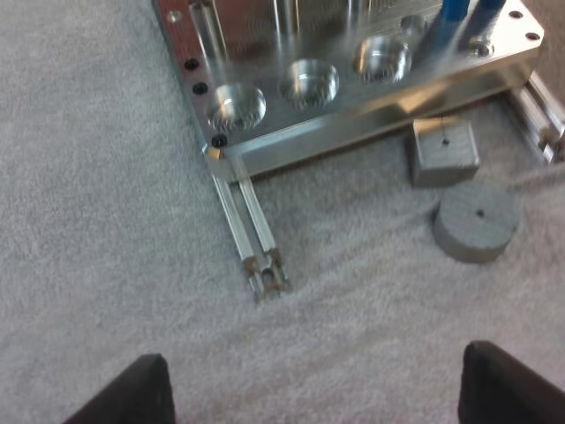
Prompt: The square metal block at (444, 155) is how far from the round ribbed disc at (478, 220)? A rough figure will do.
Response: Roughly 5 centimeters.

